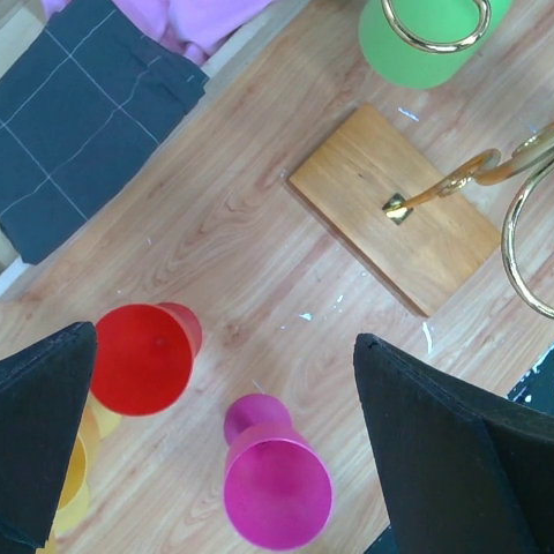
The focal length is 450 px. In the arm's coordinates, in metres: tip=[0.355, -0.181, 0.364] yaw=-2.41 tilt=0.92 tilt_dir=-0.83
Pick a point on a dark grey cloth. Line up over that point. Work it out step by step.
Dark grey cloth: pixel (96, 95)
Going straight down, the gripper lands at: (226, 313)
Offset right in the image ≈ -0.136 m
Offset up in the image ≈ 0.217 m
Image right, in the arm's axes = (cos(yaw), sin(yaw)) = (cos(-2.41), sin(-2.41)) = (-0.744, -0.668)
Image up, in the arm's axes = (-sin(yaw), cos(yaw)) = (0.668, -0.744)
Move = offset right × image right + offset up × image up = -0.136 × (-0.744, -0.668) + 0.217 × (0.668, -0.744) = (0.246, -0.071) m
Goal = tip + move = (0.355, -0.181) + (0.246, -0.071) = (0.601, -0.252) m
Distance to move = √(0.246² + (-0.071)²) = 0.256 m
Lined up before moving (within 0.02 m)? 0.256 ≥ 0.02, so no
